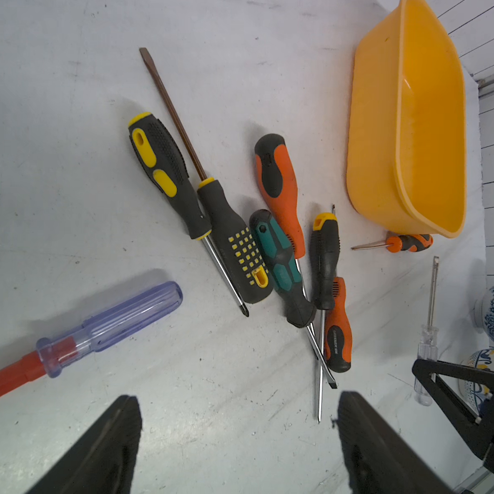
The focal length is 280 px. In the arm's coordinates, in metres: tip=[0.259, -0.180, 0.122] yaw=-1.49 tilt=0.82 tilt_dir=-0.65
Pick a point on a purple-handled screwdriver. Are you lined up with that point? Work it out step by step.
Purple-handled screwdriver: pixel (120, 311)
Where the gripper would land if lowered vertically: (132, 342)
Error right in the image ≈ -0.012 m
Error up in the image ≈ 0.020 m
Image right, in the arm's axes = (cos(yaw), sin(yaw)) = (cos(-1.49), sin(-1.49)) = (0.081, -0.997)
Image up, in the arm's axes = (-sin(yaw), cos(yaw)) = (0.997, 0.081)
Move = error right · image right + error up · image up = -0.012 · (0.081, -0.997) + 0.020 · (0.997, 0.081) = (0.019, 0.014) m
New position = tip + move = (0.259, -0.180) + (0.019, 0.014) = (0.278, -0.166) m
Distance to move = √(0.019² + 0.014²) = 0.024 m
Lined up (within 0.02 m)? 0.024 ≥ 0.02, so no
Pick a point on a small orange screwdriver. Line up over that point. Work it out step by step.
Small orange screwdriver: pixel (409, 242)
Where the gripper would land if lowered vertically: (132, 342)
Error right in the image ≈ 0.326 m
Error up in the image ≈ 0.077 m
Image right, in the arm's axes = (cos(yaw), sin(yaw)) = (cos(-1.49), sin(-1.49)) = (0.081, -0.997)
Image up, in the arm's axes = (-sin(yaw), cos(yaw)) = (0.997, 0.081)
Move = error right · image right + error up · image up = 0.326 · (0.081, -0.997) + 0.077 · (0.997, 0.081) = (0.103, -0.319) m
New position = tip + move = (0.259, -0.180) + (0.103, -0.319) = (0.362, -0.499) m
Distance to move = √(0.103² + (-0.319)²) = 0.335 m
Lined up already (within 0.02 m)? 0.335 ≥ 0.02, so no
